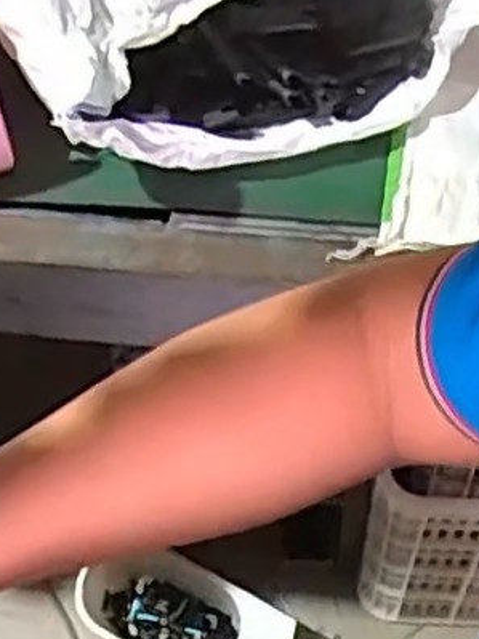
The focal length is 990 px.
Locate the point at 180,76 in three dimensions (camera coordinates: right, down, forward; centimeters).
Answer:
(-5.0, -20.8, 85.1)

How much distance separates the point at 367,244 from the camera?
2.456ft

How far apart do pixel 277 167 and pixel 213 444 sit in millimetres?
477

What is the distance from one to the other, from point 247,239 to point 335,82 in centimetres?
17.8

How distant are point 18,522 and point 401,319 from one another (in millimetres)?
157

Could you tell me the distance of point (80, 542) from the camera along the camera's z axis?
0.370m

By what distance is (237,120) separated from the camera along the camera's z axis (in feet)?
2.770

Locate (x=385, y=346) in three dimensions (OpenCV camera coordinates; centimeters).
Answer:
(5.5, 1.0, 37.3)

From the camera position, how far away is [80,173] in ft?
2.763

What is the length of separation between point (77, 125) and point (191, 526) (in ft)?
1.419

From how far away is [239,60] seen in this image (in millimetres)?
830

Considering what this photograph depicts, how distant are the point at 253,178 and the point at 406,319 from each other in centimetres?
46.1

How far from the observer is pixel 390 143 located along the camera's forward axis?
821mm

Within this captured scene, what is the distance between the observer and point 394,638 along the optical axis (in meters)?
1.409

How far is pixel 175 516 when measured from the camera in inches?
15.02

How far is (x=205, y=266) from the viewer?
73.4 centimetres

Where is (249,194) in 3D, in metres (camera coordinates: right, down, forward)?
(0.008, -0.101, 0.802)
